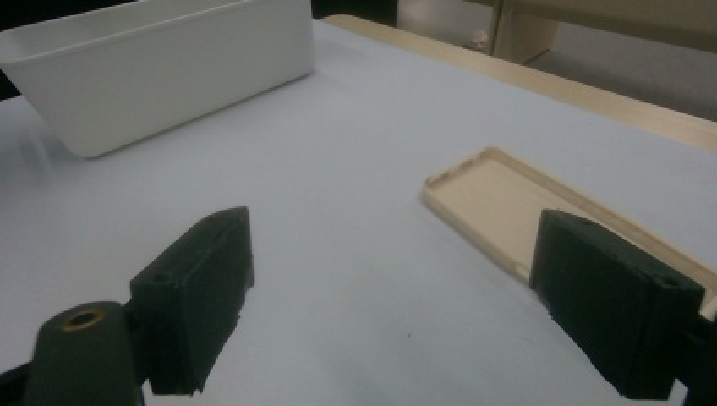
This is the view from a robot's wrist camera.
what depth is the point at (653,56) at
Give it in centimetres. The camera is 192.7 cm from the point at (653,56).
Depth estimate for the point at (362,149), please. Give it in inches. Maybe 12.6 in.
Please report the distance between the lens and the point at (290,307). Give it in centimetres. 21.1 cm.
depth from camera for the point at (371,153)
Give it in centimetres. About 31.4 cm.
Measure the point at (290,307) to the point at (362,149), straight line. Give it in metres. 0.157 m
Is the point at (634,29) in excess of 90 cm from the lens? Yes
